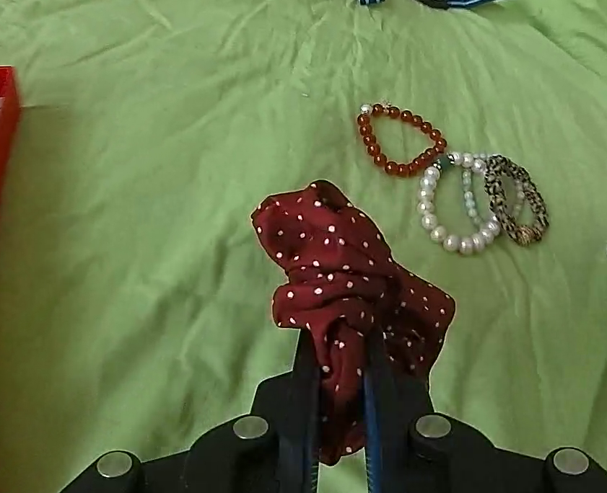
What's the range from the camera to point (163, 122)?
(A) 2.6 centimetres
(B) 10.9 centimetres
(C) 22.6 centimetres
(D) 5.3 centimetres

C

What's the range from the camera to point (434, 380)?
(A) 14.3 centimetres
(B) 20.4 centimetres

B

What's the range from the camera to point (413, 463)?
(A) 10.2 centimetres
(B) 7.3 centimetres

B

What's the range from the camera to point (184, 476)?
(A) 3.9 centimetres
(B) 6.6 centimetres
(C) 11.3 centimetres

B

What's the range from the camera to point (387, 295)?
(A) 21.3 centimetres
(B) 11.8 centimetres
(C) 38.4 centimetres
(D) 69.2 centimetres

B

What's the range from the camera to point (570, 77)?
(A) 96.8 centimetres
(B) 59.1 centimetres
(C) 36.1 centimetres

C

